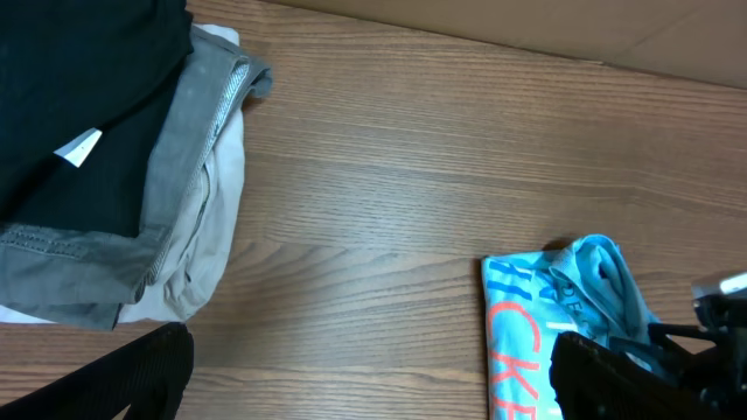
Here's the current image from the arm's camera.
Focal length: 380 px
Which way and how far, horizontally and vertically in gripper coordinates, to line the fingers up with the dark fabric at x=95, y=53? Left: 17.3 centimeters, up: 5.8 centimeters
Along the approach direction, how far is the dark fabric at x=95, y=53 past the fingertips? 18.0 centimeters
